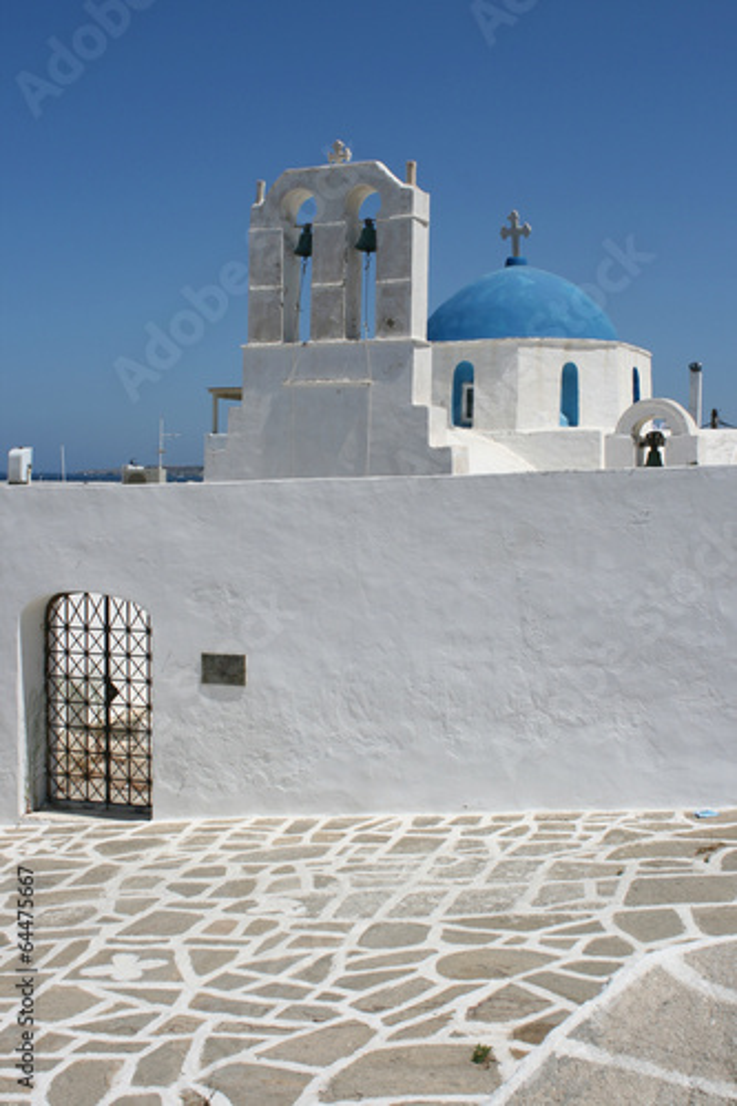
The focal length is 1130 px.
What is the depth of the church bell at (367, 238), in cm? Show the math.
Endpoints: (366, 218), (366, 255)
Actual size ≈ 30.9 cm
Size in pixels = 255 − 218 = 37 px
Depth = focal length × actual size / size in pixels = 1130 × 30.9 / 37 = 943.7 cm
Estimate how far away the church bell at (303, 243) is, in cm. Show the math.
Endpoints: (307, 222), (302, 258)
Actual size ≈ 31.3 cm
Size in pixels = √((307 − 302)² + (258 − 222)²) = 36 px
Depth = focal length × actual size / size in pixels = 1130 × 31.3 / 36 = 982.5 cm
